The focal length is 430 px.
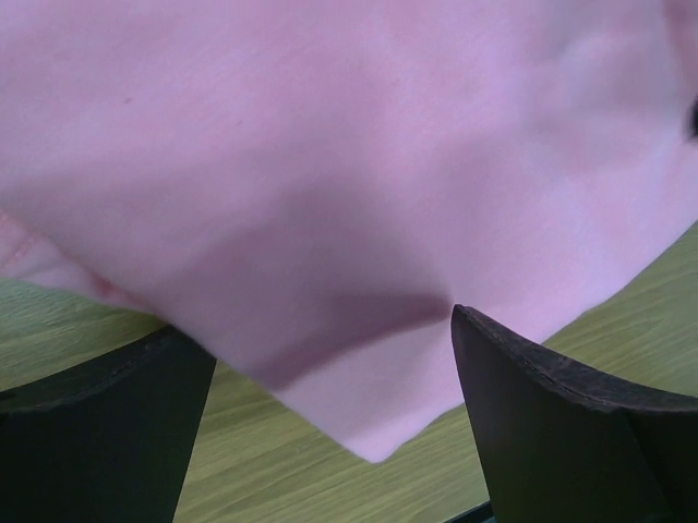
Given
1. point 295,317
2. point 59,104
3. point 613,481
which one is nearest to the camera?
point 613,481

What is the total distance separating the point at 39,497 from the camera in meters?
0.07

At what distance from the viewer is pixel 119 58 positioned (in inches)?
3.79

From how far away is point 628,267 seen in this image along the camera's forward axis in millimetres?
196

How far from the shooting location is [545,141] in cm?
14.8

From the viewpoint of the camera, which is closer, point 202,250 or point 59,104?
point 59,104

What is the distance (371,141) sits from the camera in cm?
12.7

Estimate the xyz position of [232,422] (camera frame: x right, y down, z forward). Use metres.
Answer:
(-0.050, 0.065, 0.179)

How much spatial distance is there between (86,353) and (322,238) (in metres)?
0.09

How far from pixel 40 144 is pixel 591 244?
190 millimetres

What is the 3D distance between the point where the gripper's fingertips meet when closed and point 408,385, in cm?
4.5

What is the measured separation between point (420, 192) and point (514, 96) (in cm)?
4.2

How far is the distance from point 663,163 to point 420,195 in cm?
11.0

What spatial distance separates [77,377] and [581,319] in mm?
232

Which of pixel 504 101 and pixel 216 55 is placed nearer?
pixel 216 55

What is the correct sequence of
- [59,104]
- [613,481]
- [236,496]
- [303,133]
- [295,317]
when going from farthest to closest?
[236,496]
[295,317]
[303,133]
[59,104]
[613,481]

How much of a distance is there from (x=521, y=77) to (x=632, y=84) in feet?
0.16

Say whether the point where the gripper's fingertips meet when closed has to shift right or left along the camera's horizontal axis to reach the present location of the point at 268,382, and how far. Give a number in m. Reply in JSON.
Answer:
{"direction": "left", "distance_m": 0.023}

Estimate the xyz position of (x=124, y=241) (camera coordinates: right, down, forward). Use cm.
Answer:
(-6.0, -0.7, 11.2)

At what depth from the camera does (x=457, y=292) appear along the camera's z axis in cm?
16.3

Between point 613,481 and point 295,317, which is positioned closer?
point 613,481

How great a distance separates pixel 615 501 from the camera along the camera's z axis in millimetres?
64

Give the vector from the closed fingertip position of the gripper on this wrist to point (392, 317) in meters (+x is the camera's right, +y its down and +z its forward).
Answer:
(0.020, 0.002, 0.006)

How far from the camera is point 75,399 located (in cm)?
7.3

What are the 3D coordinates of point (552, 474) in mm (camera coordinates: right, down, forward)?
(37, 38, 77)

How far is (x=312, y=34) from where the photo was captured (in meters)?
0.11

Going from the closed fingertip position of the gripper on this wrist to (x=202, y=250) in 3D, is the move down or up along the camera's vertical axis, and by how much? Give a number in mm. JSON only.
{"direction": "up", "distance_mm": 21}
